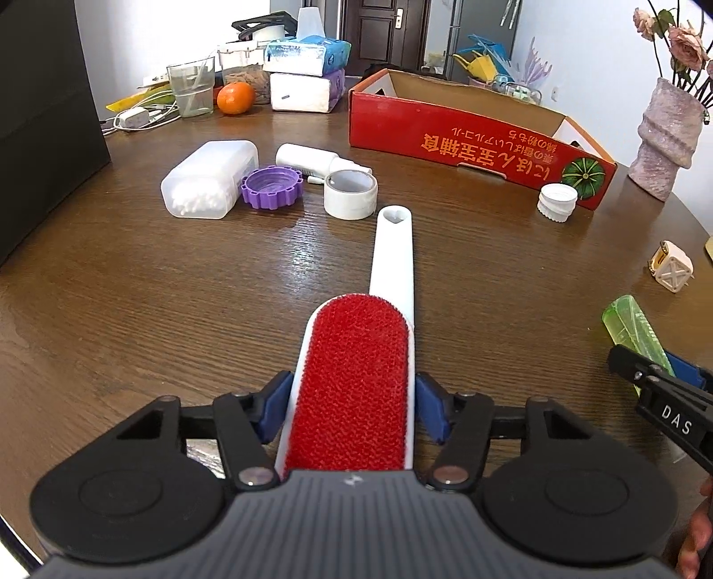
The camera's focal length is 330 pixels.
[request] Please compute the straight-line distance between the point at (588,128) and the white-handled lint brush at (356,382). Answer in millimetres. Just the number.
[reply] 1579
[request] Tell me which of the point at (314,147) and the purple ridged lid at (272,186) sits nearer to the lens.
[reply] purple ridged lid at (272,186)
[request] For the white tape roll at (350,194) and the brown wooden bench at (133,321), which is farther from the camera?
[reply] white tape roll
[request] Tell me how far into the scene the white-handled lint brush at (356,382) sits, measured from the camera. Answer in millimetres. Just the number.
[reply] 129
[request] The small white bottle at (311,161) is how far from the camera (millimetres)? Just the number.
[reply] 292
